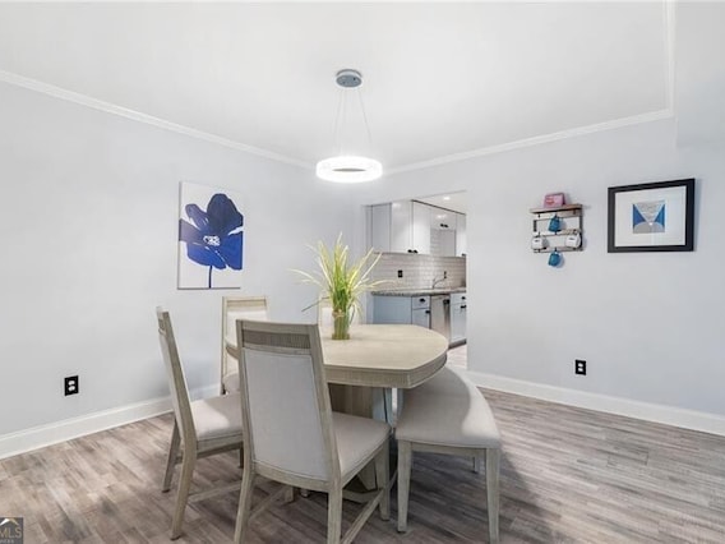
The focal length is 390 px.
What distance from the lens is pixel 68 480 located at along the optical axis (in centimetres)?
212

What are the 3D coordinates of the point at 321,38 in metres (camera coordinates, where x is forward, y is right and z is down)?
(2.05, -0.22, -1.23)

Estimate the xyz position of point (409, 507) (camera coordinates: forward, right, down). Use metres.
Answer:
(1.93, 0.23, 1.16)

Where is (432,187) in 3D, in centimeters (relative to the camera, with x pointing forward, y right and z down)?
(430, 76, -93)

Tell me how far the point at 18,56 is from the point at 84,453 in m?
2.43

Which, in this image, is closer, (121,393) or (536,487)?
(536,487)

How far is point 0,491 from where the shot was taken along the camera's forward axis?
6.59ft

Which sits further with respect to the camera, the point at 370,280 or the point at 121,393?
the point at 370,280

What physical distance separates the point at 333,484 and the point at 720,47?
7.89 ft

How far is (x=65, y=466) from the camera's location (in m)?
2.28

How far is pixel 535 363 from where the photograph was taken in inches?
143

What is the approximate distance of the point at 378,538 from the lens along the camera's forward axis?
5.56 ft

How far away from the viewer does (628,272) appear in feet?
10.4

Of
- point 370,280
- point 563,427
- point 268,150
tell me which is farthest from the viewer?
point 370,280

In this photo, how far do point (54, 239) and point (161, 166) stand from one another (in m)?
0.97

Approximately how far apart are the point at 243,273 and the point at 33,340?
1.66 meters

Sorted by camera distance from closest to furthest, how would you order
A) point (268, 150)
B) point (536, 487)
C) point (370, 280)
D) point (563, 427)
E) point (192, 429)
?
point (192, 429) → point (536, 487) → point (563, 427) → point (268, 150) → point (370, 280)

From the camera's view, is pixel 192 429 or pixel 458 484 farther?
pixel 458 484

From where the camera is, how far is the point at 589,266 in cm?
336

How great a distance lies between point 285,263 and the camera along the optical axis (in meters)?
4.18

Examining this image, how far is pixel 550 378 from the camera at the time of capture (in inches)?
139

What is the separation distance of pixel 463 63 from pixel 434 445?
2074mm

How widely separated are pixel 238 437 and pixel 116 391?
5.57 feet
